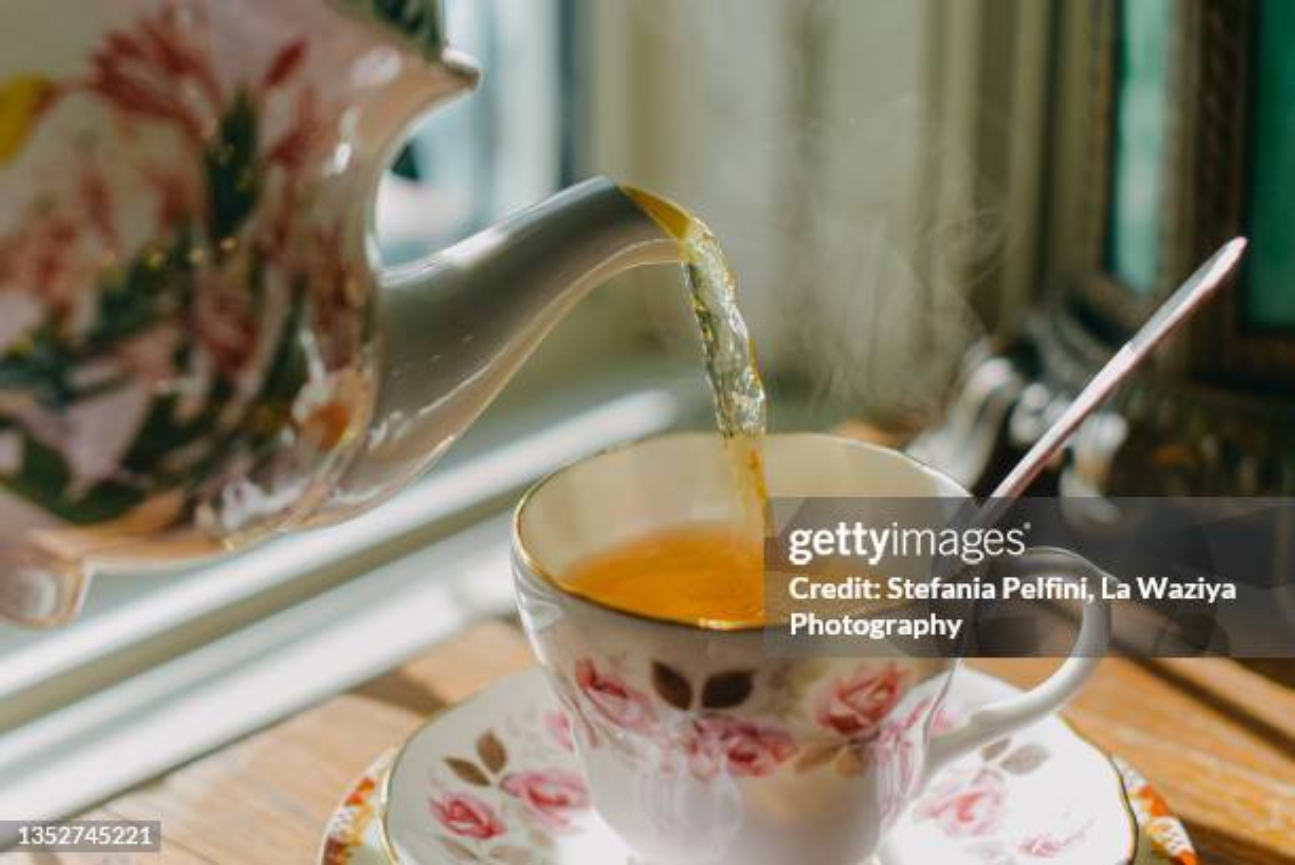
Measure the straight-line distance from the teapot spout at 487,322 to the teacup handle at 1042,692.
13.9 centimetres
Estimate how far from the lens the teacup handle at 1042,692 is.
46.5 centimetres
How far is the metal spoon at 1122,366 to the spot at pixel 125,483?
19.6 centimetres
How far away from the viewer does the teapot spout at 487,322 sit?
40.4 centimetres
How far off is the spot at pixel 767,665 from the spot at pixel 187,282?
12.8 centimetres
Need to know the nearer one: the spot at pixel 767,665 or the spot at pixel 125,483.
the spot at pixel 125,483
